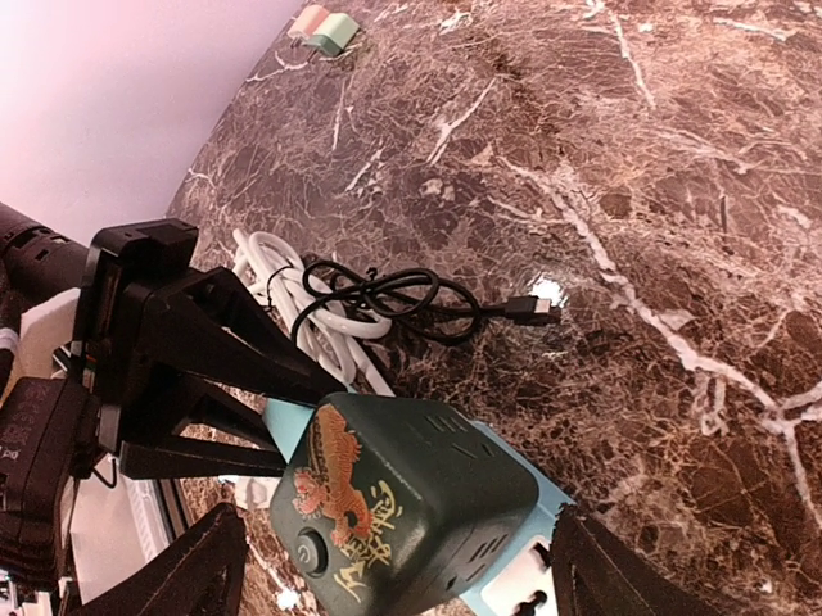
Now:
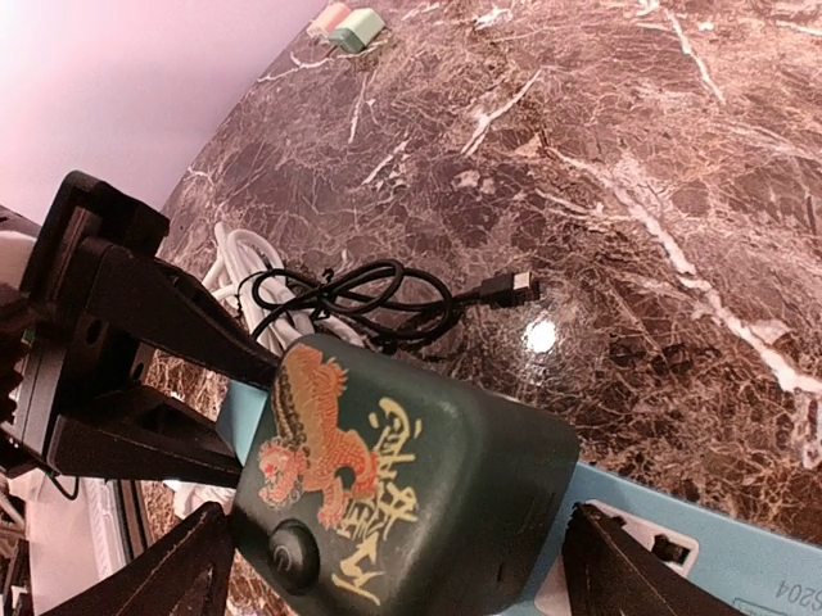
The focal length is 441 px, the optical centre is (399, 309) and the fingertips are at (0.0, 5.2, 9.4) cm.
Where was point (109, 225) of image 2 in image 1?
[142, 264]
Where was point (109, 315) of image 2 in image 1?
[156, 353]
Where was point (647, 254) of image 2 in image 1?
[576, 253]
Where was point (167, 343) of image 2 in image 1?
[210, 373]
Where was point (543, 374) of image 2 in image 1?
[492, 355]
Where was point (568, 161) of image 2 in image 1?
[514, 169]
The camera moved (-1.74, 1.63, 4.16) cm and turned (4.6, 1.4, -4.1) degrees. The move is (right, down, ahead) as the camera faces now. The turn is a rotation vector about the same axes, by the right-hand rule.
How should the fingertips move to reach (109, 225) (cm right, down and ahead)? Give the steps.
In image 1: (142, 264)
Lens distortion: too large to triangulate
Estimated depth ~ 11.8 cm
Right of the camera ~ -9.2 cm
Down from the camera ~ -2.7 cm
Offset = (right, down, depth) - fingertips = (-9.2, -2.7, 11.8) - (0.0, 5.2, 9.4) = (-9.2, -7.9, 2.4) cm
Between the fingers? no
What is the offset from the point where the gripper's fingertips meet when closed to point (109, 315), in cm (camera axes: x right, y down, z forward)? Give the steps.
In image 1: (156, 353)
Lens distortion: too large to triangulate
Estimated depth ~ 10.3 cm
Right of the camera ~ -7.9 cm
Down from the camera ~ 0.2 cm
Offset = (right, down, depth) - fingertips = (-7.9, 0.2, 10.3) - (0.0, 5.2, 9.4) = (-7.9, -5.0, 0.9) cm
Between the fingers? no
